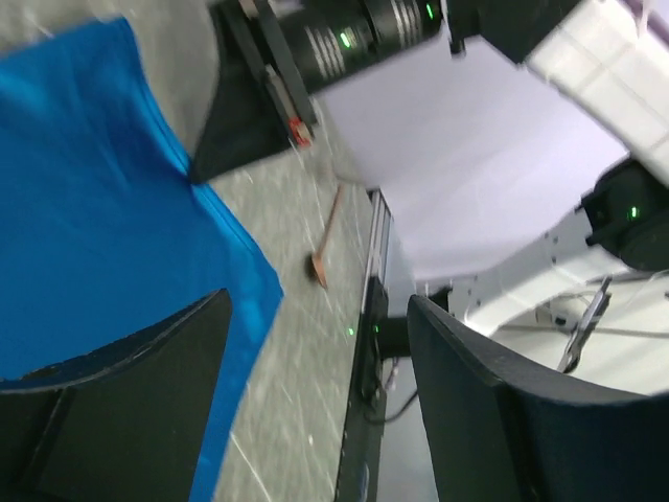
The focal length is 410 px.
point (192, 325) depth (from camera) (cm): 11.2
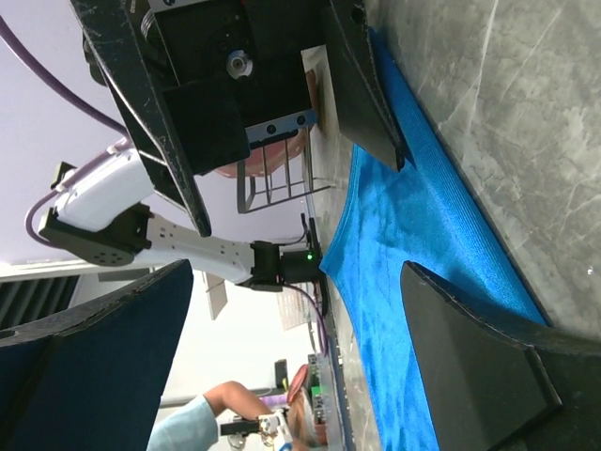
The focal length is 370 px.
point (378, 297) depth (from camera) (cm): 25.4
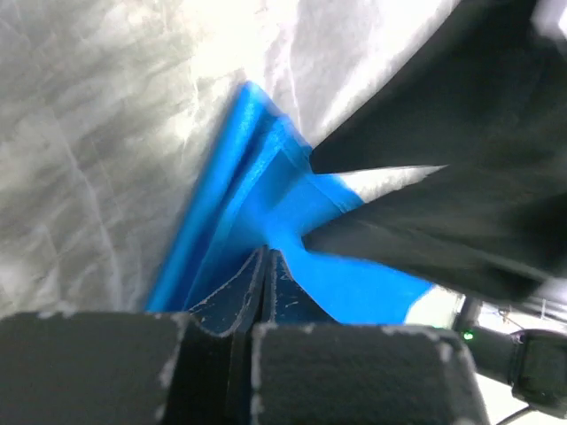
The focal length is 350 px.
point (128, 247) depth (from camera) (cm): 10.9
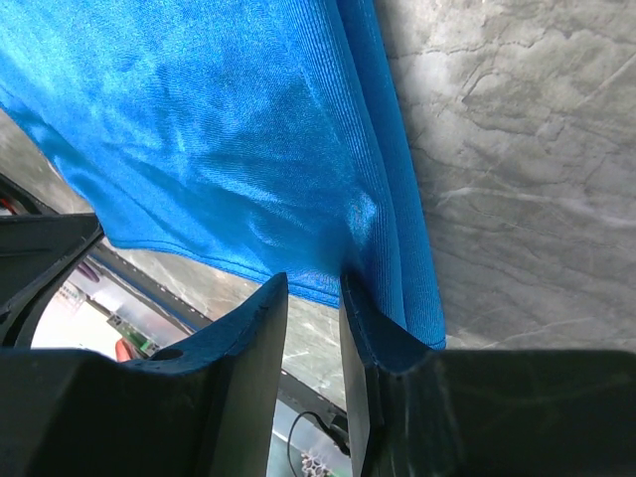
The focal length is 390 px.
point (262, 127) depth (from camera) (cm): 11.3
